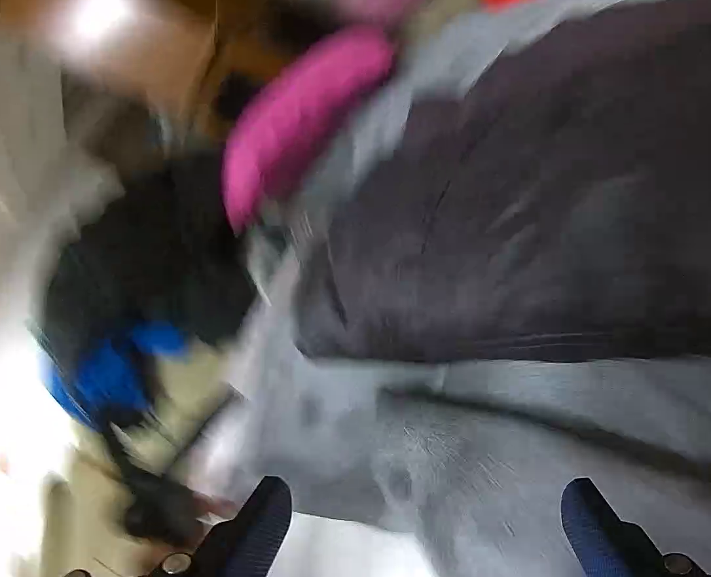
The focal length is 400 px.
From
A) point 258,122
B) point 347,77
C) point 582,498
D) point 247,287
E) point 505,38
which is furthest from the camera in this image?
point 247,287

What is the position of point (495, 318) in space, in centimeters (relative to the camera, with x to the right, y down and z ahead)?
(7.5, 1.5, 20.5)

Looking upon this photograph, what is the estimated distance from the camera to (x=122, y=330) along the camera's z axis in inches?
30.19

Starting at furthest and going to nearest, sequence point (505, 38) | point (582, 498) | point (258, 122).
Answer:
1. point (258, 122)
2. point (505, 38)
3. point (582, 498)

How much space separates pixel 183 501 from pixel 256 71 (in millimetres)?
968

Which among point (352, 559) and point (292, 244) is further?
point (292, 244)

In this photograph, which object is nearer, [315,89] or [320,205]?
[315,89]

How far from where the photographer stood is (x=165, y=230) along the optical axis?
0.832m

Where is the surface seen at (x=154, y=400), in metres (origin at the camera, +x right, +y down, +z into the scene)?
(-0.460, 0.225, 0.800)

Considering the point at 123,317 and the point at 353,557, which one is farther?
the point at 123,317

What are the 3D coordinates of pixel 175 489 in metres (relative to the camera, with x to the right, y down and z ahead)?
(-0.180, 0.178, 0.322)

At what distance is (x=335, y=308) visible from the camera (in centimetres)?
36.2

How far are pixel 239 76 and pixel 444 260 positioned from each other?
939 mm

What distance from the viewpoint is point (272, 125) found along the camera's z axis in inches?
26.43

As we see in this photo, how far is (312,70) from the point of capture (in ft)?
2.215

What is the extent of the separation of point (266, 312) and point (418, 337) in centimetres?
61.5

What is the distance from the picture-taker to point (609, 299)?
0.151 metres

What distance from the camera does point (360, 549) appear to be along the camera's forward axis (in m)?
0.242

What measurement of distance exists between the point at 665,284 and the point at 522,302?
0.075 metres

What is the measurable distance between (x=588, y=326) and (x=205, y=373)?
0.836m

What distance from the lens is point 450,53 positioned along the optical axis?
546 millimetres

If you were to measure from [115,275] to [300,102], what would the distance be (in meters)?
0.513

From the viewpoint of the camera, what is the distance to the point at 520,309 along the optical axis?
0.629ft
